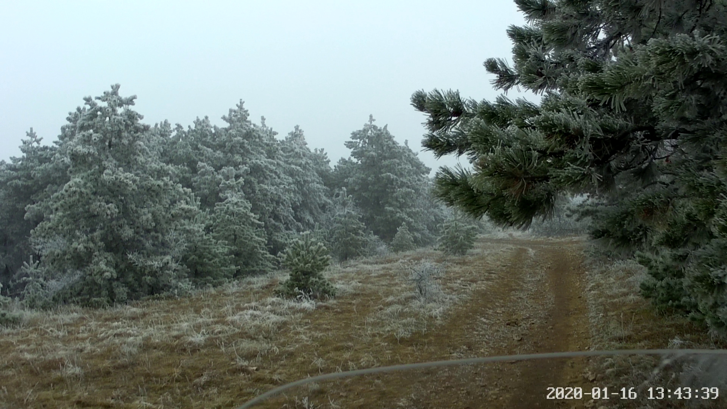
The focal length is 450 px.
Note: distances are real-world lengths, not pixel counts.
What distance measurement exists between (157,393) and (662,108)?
445cm

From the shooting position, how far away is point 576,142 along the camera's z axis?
217 centimetres

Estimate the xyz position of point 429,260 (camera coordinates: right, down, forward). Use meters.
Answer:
(2.02, 1.72, 13.66)

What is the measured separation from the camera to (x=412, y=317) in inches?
276

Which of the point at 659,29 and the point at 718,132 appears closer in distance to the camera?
the point at 718,132

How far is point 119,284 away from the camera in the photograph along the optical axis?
10.1 metres

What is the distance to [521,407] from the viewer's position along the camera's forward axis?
1390 millimetres

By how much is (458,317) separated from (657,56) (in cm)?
561

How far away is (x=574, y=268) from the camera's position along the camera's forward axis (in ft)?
37.9

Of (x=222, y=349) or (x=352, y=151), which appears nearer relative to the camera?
(x=222, y=349)

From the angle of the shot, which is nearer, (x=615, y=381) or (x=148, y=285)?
(x=615, y=381)

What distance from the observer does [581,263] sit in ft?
39.8

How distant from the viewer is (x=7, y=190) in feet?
49.2

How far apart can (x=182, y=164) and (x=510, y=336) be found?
16.3m

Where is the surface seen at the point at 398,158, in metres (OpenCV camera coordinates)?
(1.78, -2.31, 22.55)

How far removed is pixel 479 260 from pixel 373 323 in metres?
8.08

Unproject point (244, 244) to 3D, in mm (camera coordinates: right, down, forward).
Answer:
(-3847, 1301, 14508)

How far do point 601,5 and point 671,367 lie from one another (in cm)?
275

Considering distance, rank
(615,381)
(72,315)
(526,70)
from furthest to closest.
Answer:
(72,315)
(526,70)
(615,381)

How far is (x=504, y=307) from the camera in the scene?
741 cm

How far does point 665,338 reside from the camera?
469 centimetres

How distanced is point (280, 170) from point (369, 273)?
9847 millimetres

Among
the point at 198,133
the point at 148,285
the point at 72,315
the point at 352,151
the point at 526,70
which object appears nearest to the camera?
the point at 526,70
